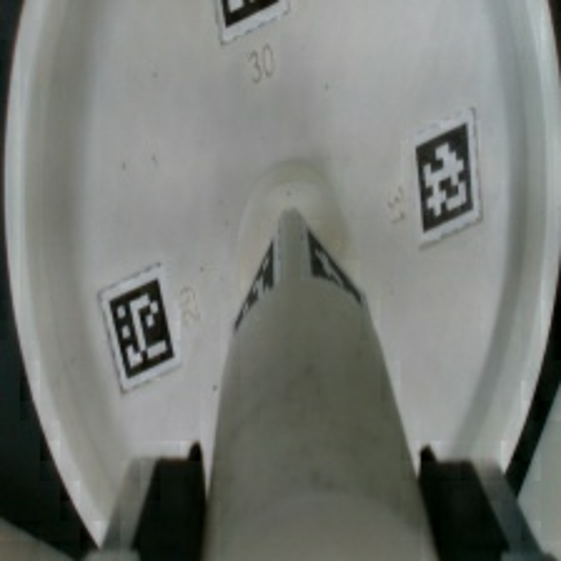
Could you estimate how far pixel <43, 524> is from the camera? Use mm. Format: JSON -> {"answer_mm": 176}
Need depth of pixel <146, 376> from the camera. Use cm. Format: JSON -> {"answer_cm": 16.3}
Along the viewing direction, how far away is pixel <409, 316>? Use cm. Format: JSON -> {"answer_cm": 16.5}
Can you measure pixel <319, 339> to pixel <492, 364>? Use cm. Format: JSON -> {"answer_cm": 12.5}
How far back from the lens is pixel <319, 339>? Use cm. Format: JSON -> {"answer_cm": 7.7}
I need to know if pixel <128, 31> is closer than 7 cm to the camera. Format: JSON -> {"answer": false}
